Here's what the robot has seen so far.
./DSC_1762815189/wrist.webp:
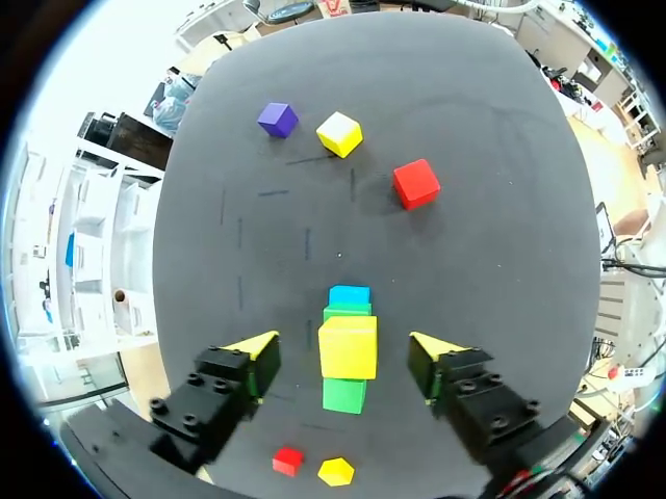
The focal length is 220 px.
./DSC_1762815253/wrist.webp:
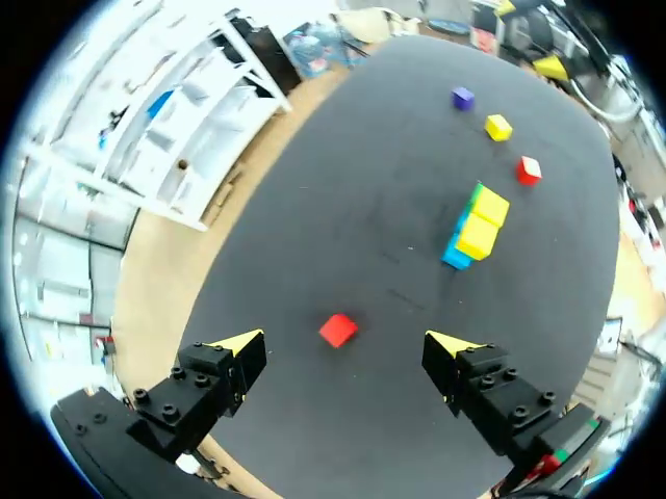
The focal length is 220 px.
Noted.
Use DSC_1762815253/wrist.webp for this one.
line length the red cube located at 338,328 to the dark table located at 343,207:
0.166 m
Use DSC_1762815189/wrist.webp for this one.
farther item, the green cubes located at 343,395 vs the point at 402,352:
the point at 402,352
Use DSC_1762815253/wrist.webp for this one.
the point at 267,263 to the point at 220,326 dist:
0.153 m
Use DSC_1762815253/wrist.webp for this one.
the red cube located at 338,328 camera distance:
0.248 m
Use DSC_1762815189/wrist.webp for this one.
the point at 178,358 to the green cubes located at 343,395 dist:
0.292 m
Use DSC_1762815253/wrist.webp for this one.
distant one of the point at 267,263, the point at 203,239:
the point at 203,239
